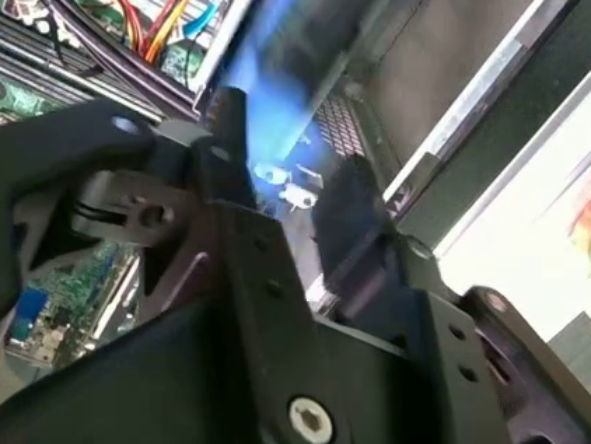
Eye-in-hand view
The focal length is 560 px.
Distance of the spot at [282, 84] from the lens (mm)? 181
What's the depth of the spot at [381, 44] in this frame (mm)? 337
More than 180 mm between the camera and the spot at [427, 318]? no
What is the distance between the camera and the spot at [411, 264] (mm)? 121
Please report the distance between the lens and the spot at [73, 346]. I need it in mm. 411
what depth is the spot at [415, 114] at
I need it in mm. 268
Camera distance of the spot at [472, 345] (mm)? 97
